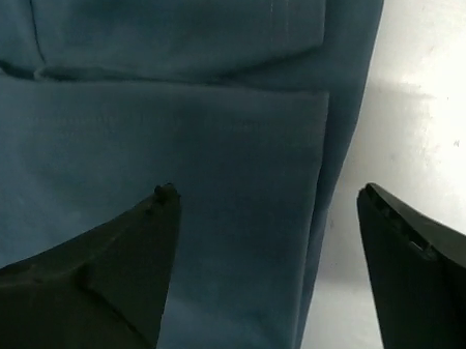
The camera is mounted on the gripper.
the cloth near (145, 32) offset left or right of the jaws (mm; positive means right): -53
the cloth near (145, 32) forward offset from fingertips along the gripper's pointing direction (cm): 6.9
